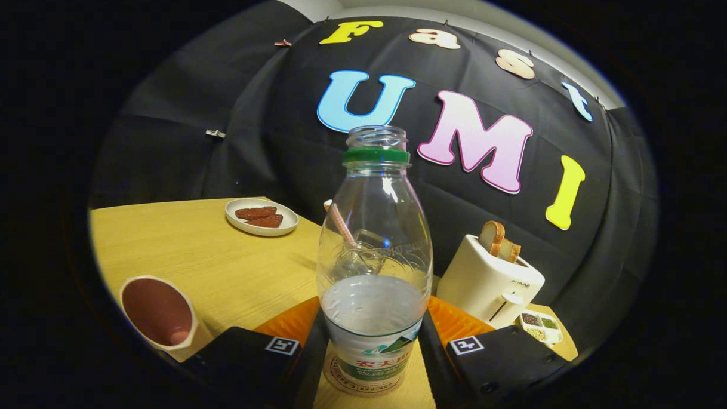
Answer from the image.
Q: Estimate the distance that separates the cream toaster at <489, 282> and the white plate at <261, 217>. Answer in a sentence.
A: It comes to 20.5 in.
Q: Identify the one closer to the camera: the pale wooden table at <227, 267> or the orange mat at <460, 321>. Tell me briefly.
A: The orange mat.
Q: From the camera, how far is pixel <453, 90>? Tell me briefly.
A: Close to 19.7 in.
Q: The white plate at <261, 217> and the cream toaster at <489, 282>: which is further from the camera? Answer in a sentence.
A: It would be the white plate.
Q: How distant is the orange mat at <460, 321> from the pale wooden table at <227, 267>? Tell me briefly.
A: ~13.2 in
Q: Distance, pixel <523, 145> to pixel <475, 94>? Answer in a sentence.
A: That's roughly 10.0 in.
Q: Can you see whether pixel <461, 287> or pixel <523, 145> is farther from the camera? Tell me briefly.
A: Farther: pixel <523, 145>
